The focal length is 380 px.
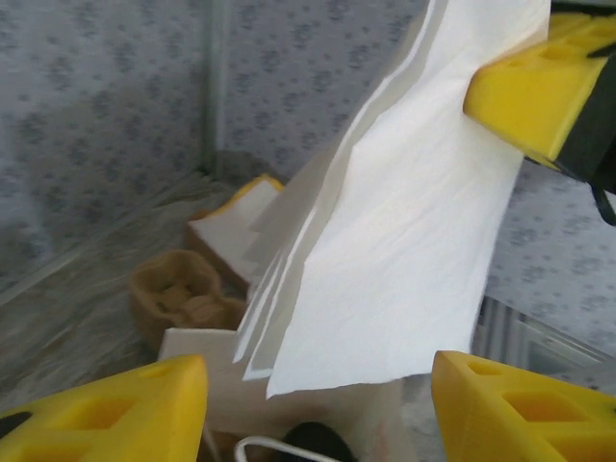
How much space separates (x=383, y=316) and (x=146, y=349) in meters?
0.519

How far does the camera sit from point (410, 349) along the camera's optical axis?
0.181 meters

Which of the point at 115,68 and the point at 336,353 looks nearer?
the point at 336,353

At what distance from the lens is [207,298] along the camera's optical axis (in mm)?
501

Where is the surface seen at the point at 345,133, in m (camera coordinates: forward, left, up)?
(0.112, -0.010, 0.029)

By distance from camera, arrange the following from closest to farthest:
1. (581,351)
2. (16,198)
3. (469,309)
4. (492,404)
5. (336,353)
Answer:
1. (492,404)
2. (336,353)
3. (469,309)
4. (16,198)
5. (581,351)

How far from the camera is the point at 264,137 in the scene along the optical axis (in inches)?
33.71

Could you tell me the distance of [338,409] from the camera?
423 millimetres

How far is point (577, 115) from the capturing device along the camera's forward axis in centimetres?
12.7

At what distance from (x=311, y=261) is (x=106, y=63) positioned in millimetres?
636

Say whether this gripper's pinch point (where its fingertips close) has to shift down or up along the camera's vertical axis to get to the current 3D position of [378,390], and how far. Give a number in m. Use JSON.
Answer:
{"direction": "down", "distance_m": 0.121}

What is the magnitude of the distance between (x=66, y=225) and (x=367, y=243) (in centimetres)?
70.3

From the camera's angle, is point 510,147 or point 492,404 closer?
point 492,404

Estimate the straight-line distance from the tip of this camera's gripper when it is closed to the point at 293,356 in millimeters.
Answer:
52

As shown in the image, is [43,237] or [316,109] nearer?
[43,237]

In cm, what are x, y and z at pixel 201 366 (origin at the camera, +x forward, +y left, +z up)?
(9.0, 2.7, -3.2)

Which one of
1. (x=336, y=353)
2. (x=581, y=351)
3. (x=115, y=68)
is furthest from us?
(x=581, y=351)

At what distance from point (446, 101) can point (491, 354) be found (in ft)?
2.270

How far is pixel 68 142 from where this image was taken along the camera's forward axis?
598 millimetres

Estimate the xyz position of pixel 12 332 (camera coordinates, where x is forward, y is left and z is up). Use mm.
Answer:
(549, 440, -148)

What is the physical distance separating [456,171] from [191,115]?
0.801 meters

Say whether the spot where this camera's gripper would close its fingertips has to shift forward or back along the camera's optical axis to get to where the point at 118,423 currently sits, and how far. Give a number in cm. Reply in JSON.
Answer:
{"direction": "back", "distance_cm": 3.2}

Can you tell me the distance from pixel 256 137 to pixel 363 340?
0.769 metres

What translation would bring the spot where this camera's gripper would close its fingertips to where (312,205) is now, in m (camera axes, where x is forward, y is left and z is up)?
(0.029, 0.001, 0.043)

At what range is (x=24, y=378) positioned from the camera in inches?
19.97

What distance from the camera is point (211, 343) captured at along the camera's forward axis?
1.096 ft

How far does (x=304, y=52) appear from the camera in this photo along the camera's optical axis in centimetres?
70.7
